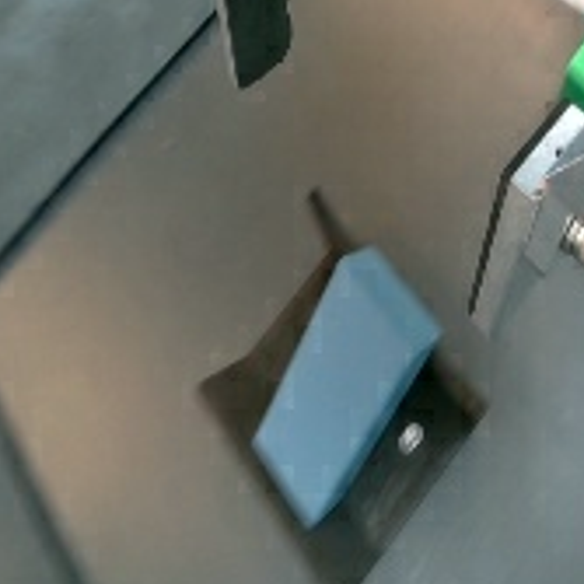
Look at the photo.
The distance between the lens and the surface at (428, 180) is 34.8 cm.
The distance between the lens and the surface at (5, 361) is 39.3 cm.
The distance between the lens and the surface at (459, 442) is 30.6 cm.
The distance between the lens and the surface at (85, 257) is 39.5 cm.
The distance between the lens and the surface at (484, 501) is 30.3 cm.
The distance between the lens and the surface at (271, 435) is 29.8 cm.
